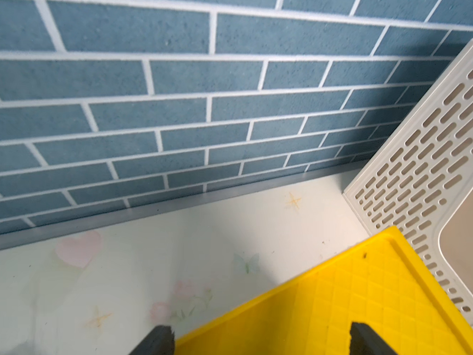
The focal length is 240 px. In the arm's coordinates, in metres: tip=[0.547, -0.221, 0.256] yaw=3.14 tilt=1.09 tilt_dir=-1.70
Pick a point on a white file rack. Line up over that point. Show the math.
White file rack: at (435, 171)
Spot straight below the gripper: (246, 337)
Error right in the picture ≈ 0.262 m
Error up in the picture ≈ 0.189 m
Picture right, in the arm's axes = (cos(yaw), sin(yaw)) = (cos(3.14), sin(3.14)) = (-1.000, 0.002)
Picture up, in the arm's axes = (-sin(yaw), cos(yaw)) = (-0.002, -1.000)
Move = error right × picture right + error up × picture up = 0.262 × (-1.000, 0.002) + 0.189 × (-0.002, -1.000) = (-0.262, -0.188) m
Target = tip + move = (0.547, -0.221) + (-0.262, -0.188) = (0.285, -0.409) m
Distance to move = √((-0.262)² + (-0.188)²) = 0.322 m
Lined up already (within 0.02 m)? 0.322 ≥ 0.02, so no
